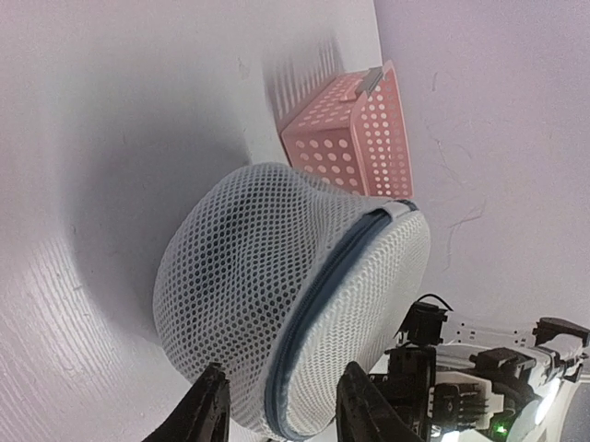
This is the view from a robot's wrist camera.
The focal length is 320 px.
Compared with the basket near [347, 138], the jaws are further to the left in the image.
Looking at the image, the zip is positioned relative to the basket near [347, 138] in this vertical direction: down.
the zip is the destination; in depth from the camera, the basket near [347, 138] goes closer
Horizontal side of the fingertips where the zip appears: right
